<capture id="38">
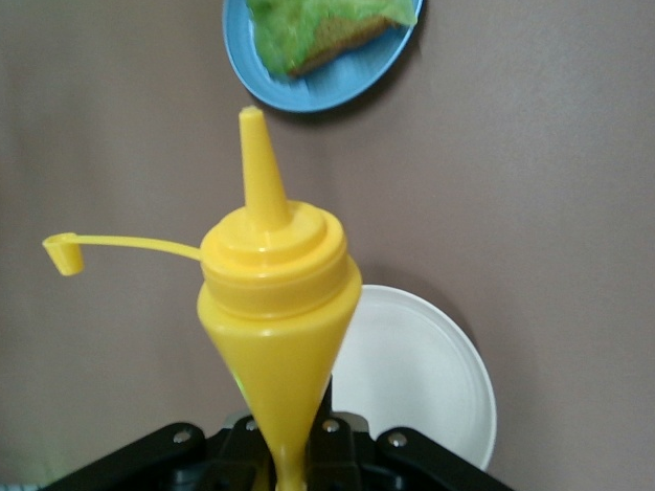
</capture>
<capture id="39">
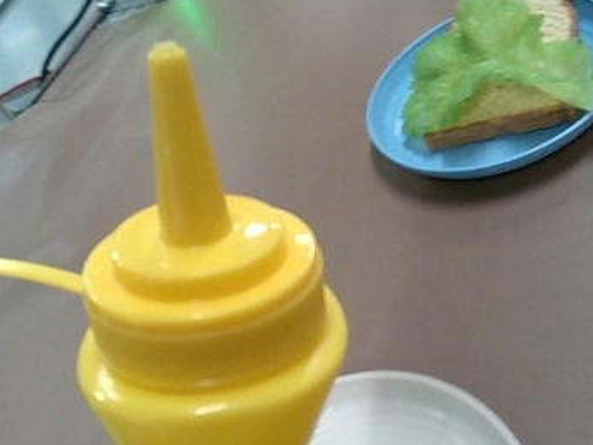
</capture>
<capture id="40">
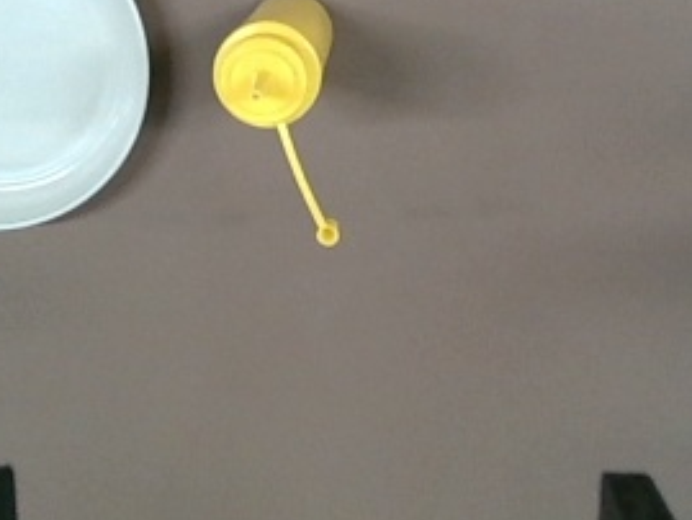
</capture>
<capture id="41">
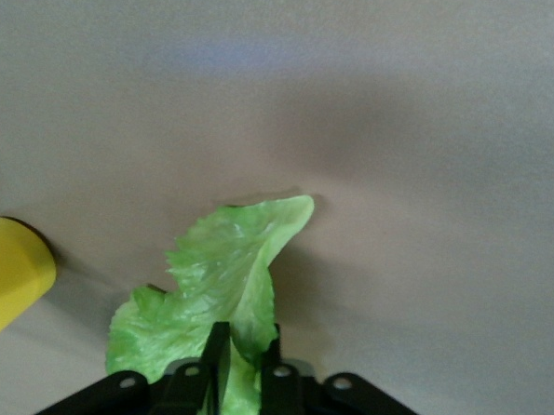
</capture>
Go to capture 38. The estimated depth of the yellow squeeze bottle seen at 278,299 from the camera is 0.089 metres.
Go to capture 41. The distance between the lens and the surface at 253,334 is 0.139 metres.
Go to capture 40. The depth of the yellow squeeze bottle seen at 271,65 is 0.420 metres.
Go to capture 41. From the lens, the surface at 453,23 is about 0.101 metres away.
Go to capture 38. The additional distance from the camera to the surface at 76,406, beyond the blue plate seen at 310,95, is 0.156 metres.
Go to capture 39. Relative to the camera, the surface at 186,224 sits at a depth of 0.095 metres.
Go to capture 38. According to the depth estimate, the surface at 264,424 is 0.106 metres from the camera.
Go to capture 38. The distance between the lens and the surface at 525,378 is 0.316 metres.
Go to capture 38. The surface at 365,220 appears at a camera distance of 0.374 metres.
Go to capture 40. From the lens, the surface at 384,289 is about 0.621 metres away.
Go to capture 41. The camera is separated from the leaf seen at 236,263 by 0.145 metres.
